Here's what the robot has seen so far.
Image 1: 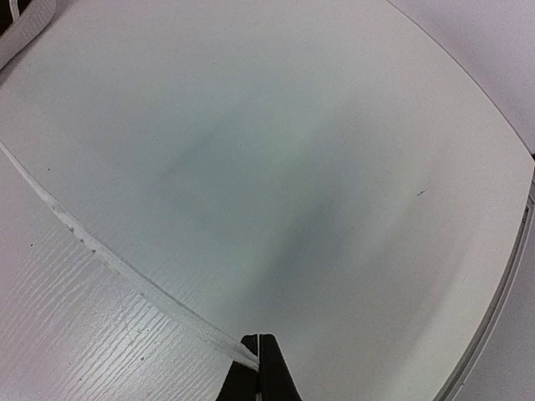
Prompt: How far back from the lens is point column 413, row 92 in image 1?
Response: approximately 24.0 cm

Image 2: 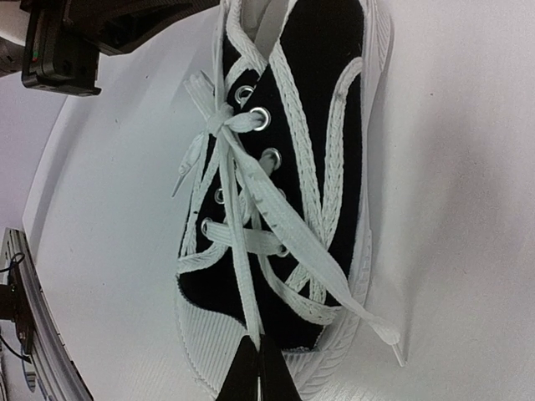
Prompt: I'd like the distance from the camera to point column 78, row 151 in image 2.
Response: approximately 34.3 cm

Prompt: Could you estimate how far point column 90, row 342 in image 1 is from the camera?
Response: approximately 15.7 cm

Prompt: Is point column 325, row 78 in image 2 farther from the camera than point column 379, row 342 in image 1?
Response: nope

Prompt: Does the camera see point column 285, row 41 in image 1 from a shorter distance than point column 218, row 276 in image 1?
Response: nope

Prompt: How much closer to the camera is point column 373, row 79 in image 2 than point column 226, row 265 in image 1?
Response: 5.0 cm

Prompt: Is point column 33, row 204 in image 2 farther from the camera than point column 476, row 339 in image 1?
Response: yep

